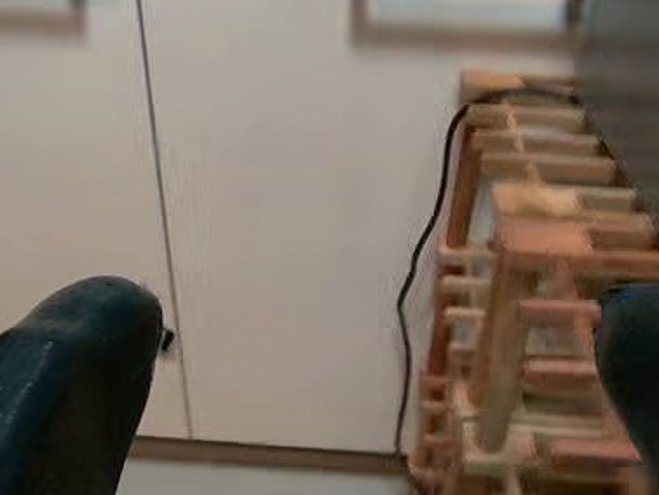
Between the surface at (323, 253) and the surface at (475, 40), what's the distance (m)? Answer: Estimated: 0.270 m.
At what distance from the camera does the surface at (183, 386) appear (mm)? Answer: The camera is 894 mm from the surface at (183, 386).
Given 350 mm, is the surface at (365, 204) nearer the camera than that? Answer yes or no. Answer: No.
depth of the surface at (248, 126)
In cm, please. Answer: The depth is 68.0 cm.
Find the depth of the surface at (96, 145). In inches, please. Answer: 27.7 in or so.
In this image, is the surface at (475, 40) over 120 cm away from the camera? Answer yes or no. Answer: No.
